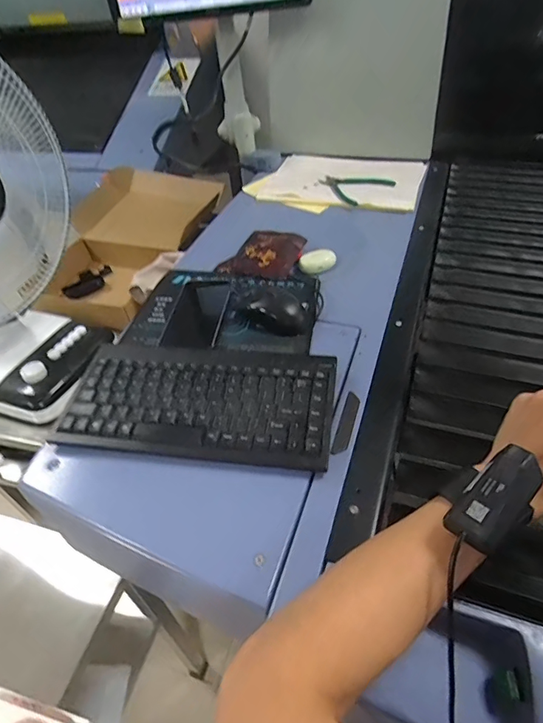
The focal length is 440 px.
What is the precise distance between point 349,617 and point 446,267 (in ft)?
1.79

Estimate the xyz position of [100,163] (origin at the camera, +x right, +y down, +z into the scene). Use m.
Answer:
(-0.555, -0.644, 1.417)

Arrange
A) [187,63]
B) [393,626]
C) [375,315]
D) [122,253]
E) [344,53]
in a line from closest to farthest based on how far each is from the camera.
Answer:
1. [393,626]
2. [375,315]
3. [344,53]
4. [122,253]
5. [187,63]

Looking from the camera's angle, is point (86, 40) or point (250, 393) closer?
point (250, 393)

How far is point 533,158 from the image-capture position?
93.8 cm

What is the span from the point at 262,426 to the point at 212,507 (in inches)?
3.60

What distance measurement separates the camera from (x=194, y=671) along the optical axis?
1.06 meters

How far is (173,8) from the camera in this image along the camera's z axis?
783mm

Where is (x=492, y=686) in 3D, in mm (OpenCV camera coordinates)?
(166, 244, 327)

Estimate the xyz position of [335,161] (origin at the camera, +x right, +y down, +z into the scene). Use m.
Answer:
(0.144, -0.450, 0.981)

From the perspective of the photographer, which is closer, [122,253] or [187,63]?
[122,253]

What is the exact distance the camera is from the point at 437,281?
0.64m

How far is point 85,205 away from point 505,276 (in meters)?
1.28

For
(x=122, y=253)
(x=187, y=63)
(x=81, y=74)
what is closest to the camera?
(x=122, y=253)

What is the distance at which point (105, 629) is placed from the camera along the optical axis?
88.3 centimetres

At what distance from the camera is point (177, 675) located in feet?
3.48

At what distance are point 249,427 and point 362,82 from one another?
37.81 inches

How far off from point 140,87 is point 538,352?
157.7cm

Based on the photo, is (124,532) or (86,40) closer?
(124,532)

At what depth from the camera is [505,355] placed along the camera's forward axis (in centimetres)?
52.4

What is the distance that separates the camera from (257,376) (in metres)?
0.49

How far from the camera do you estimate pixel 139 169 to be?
54.37 inches

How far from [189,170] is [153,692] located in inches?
55.52
